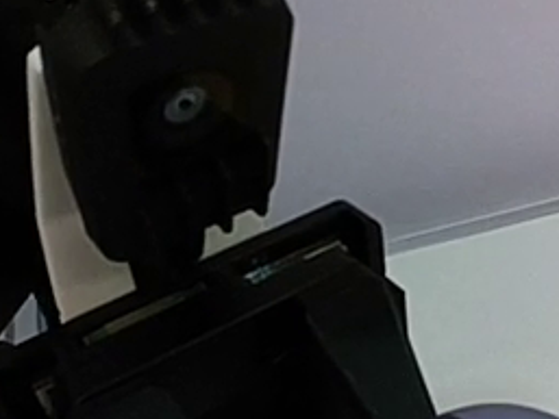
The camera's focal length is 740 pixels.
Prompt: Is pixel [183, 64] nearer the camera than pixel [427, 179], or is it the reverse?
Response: pixel [183, 64]

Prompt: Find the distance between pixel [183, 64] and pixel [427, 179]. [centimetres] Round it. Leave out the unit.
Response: 60

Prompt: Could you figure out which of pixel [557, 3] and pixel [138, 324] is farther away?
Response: pixel [557, 3]

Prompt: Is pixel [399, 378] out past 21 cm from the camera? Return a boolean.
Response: False

